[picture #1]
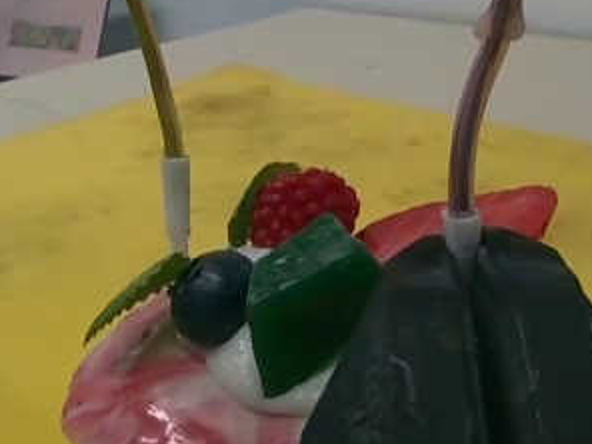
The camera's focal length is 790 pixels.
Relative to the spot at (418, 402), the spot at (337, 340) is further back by 4.4 cm.
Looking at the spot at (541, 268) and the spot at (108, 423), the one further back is the spot at (108, 423).
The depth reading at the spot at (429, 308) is 7.5 cm.
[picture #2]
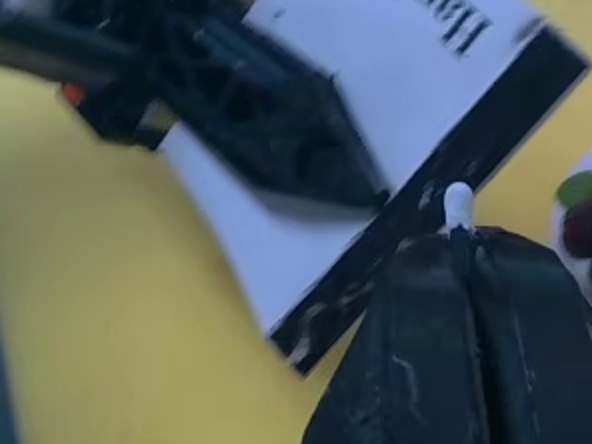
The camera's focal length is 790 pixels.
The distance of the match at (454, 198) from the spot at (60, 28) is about 11.5 cm.
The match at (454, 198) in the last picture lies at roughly 11.2 cm from the camera.
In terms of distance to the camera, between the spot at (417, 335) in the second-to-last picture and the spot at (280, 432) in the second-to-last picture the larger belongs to the spot at (280, 432) in the second-to-last picture.
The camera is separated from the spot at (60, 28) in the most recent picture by 18.7 cm.
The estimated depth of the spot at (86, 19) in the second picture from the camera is 20.4 cm.
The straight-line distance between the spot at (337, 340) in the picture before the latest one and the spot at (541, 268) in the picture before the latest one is 3.7 cm.
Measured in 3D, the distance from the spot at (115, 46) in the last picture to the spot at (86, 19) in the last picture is 1.7 cm.
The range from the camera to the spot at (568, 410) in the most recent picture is 6.2 cm.
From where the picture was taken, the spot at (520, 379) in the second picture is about 6.5 cm away.
